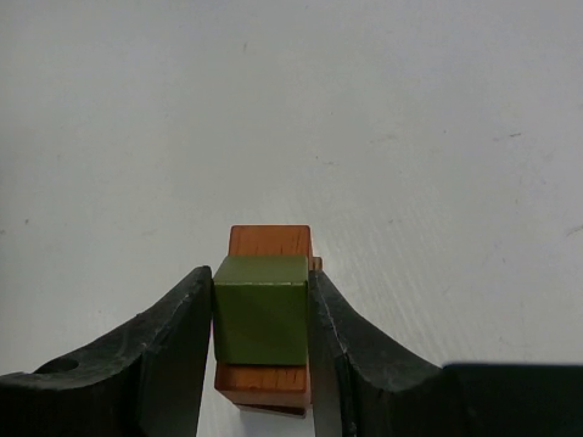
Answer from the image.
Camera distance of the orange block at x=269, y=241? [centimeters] 17.3 centimeters.
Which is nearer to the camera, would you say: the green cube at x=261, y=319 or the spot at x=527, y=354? The green cube at x=261, y=319.
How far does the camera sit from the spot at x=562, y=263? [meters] 0.237 meters.
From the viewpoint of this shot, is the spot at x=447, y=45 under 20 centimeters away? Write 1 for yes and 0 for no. 0
